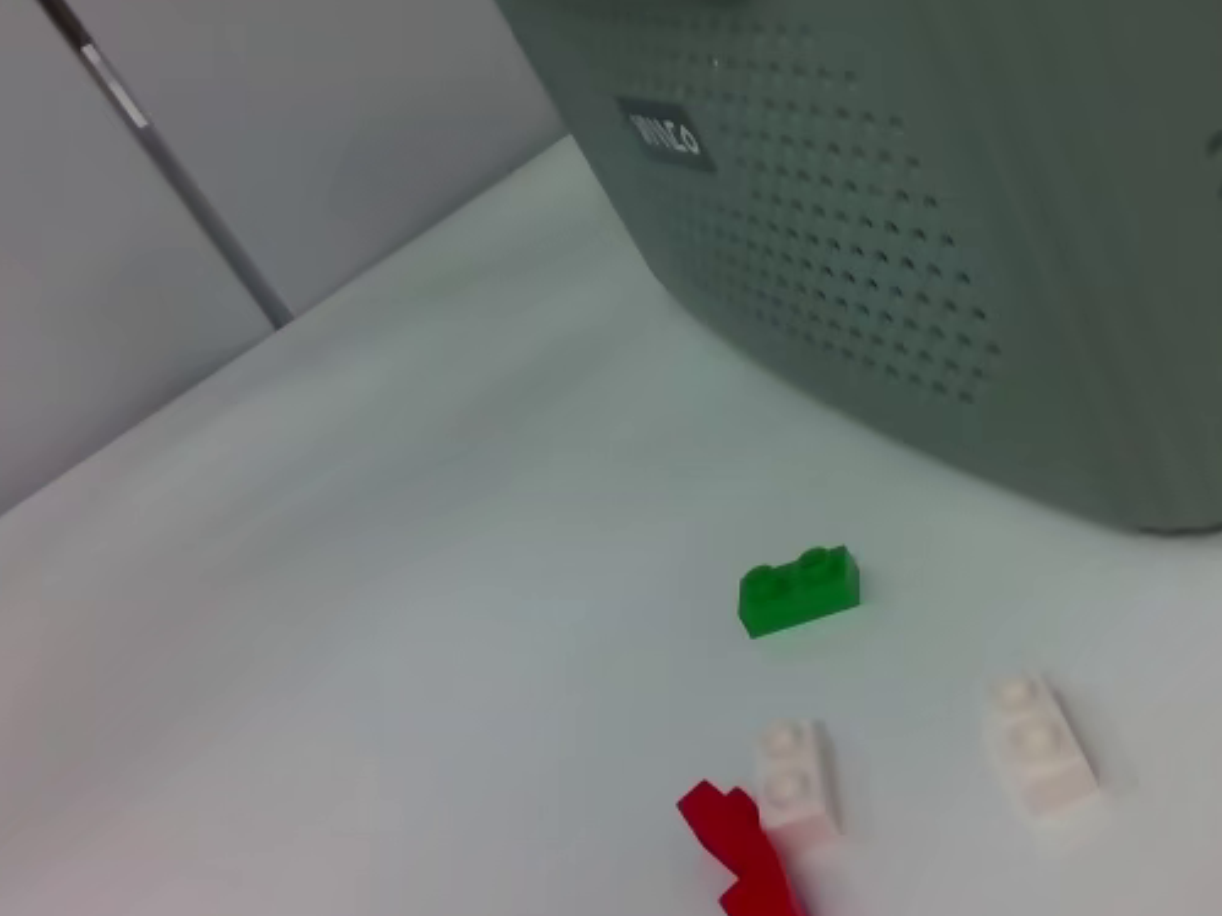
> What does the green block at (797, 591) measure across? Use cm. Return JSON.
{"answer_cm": 1.7}
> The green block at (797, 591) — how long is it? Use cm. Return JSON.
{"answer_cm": 3.4}
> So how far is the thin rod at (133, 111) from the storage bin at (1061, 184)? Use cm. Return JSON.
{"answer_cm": 59.3}
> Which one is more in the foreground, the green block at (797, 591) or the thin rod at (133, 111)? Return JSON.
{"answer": "green block"}
